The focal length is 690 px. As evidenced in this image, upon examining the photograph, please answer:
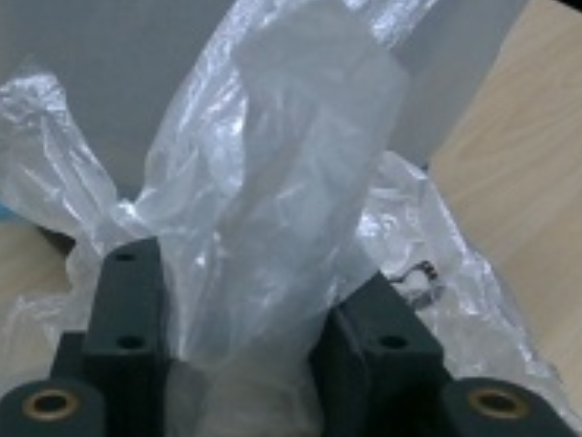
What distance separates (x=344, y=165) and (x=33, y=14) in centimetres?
14.5

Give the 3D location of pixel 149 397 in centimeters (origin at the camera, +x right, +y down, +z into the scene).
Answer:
(-1.6, 2.0, 7.5)

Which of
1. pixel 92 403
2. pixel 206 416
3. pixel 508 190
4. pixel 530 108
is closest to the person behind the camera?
pixel 92 403

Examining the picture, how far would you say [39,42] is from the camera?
197 millimetres

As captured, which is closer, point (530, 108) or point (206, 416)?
point (206, 416)

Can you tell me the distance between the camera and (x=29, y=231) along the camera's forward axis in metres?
0.336

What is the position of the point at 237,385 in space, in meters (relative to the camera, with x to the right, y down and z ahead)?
(-0.007, 0.021, 0.087)

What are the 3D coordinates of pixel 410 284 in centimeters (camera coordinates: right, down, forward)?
(1.8, 1.1, 11.3)

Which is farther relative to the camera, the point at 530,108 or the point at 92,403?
the point at 530,108

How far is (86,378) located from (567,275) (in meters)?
0.379

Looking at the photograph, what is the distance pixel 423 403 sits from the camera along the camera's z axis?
80mm

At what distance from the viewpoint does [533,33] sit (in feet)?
2.017

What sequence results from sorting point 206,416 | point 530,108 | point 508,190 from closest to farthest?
1. point 206,416
2. point 508,190
3. point 530,108

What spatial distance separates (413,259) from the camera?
118mm

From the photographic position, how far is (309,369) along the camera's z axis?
91 mm

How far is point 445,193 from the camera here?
43.4 centimetres

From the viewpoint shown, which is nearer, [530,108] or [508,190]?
[508,190]

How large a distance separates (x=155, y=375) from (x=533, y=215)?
39.8 cm

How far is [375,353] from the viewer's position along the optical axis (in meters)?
0.077

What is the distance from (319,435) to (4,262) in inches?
10.57

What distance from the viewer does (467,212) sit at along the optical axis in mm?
426

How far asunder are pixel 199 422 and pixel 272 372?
0.012m

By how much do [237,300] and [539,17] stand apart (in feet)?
2.033
